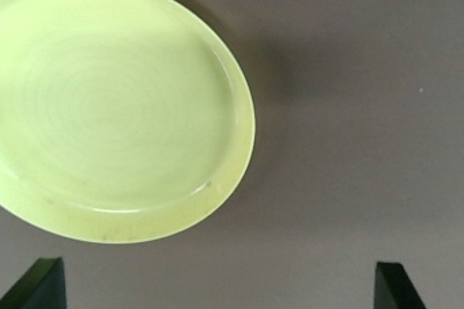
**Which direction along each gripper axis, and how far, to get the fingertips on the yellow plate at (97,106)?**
Left by 8.8 centimeters, up by 2.5 centimeters, forward by 16.6 centimeters

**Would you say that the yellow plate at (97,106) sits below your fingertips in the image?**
No

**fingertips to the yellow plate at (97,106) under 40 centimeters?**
Yes

